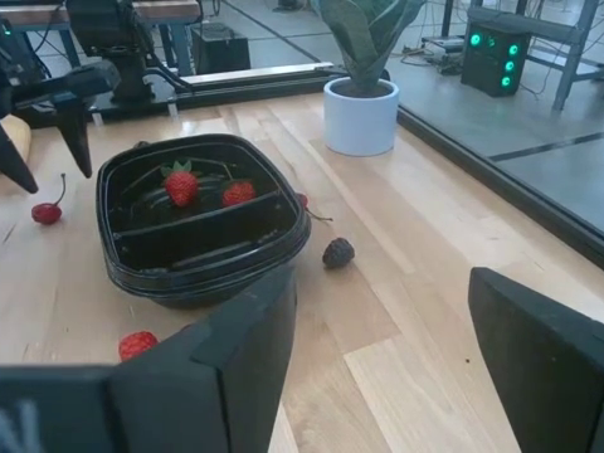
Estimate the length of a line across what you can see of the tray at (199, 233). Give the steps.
Real span ≈ 15.6 cm
Edge pixels: (101, 238), (302, 202)
Span in pixels = √((302 - 101)² + (238 - 202)²) = 204 px
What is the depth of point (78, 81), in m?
0.352
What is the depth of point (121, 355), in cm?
26.4
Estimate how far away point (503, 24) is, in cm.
321.8
